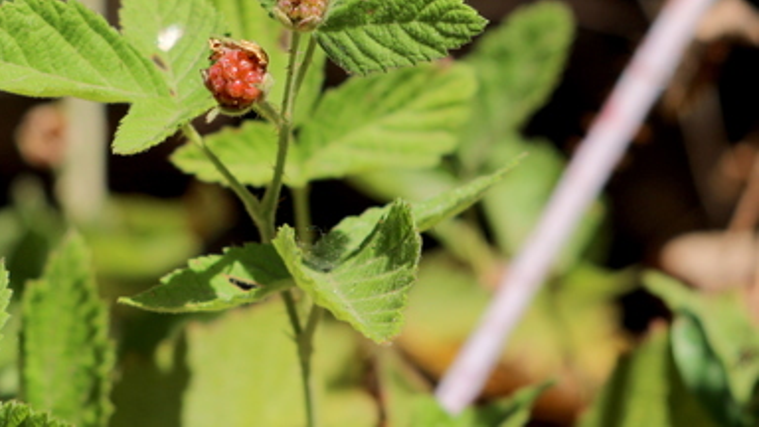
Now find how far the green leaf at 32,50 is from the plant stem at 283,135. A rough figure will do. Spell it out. five centimetres
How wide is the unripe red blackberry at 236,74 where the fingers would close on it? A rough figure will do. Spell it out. one centimetre
